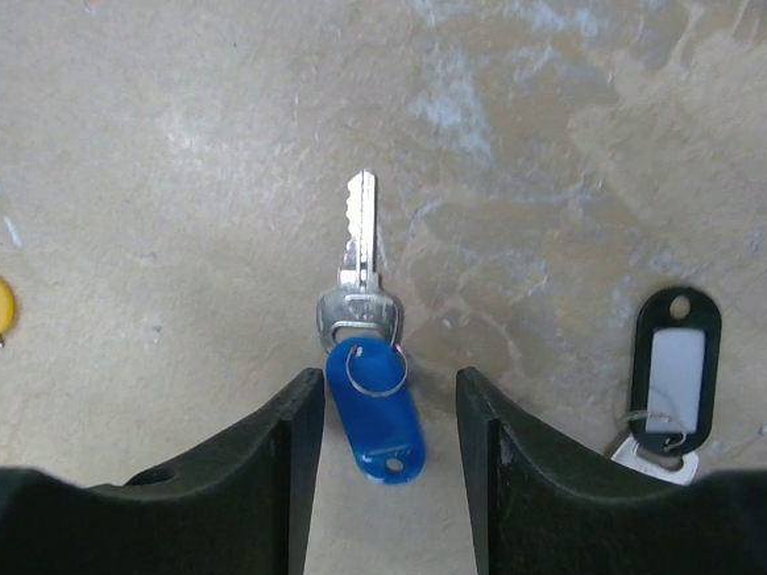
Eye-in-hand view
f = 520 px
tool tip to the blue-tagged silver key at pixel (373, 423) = 1.5cm
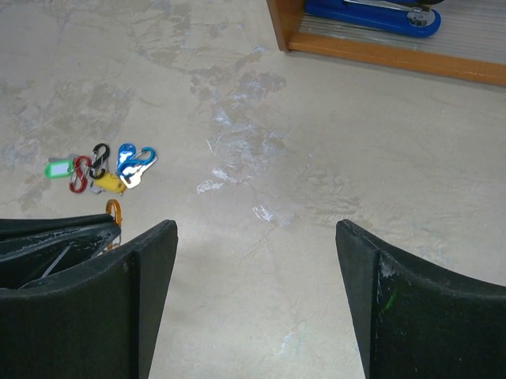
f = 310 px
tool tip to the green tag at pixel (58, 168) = 39.4cm
